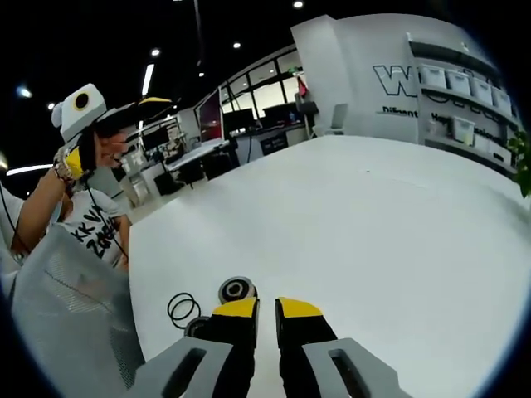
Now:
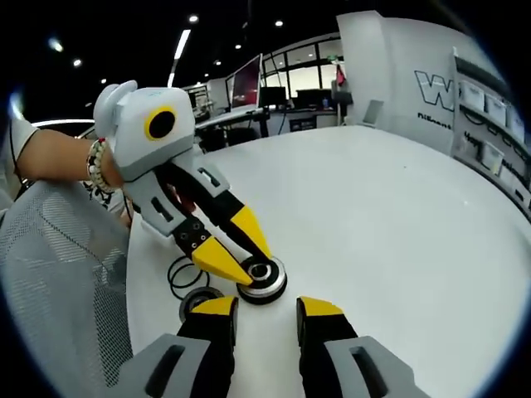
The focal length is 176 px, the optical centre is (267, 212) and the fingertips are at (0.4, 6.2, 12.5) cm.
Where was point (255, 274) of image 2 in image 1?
[231, 291]
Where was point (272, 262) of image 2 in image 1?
[243, 281]
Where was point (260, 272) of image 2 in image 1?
[236, 290]
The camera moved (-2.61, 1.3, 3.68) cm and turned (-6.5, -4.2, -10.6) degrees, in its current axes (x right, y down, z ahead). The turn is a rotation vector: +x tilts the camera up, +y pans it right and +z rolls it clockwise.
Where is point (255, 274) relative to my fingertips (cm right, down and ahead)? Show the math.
Match in image 1: (231, 291)
Lens distortion: too large to triangulate
Estimated depth ≈ 13.5 cm
Right of the camera ≈ -1.0 cm
Down from the camera ≈ 5.0 cm
From the fingertips = (right, down, depth) - fingertips = (-1.0, 5.0, 13.5) - (0.4, 6.2, 12.5) = (-1.4, -1.2, 1.0) cm
Between the fingers? maybe
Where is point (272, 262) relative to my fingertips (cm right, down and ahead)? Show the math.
Match in image 1: (243, 281)
Lens distortion: too large to triangulate
Estimated depth ≈ 14.2 cm
Right of the camera ≈ 0.4 cm
Down from the camera ≈ 4.2 cm
From the fingertips = (right, down, depth) - fingertips = (0.4, 4.2, 14.2) - (0.4, 6.2, 12.5) = (0.0, -2.0, 1.7) cm
Between the fingers? no
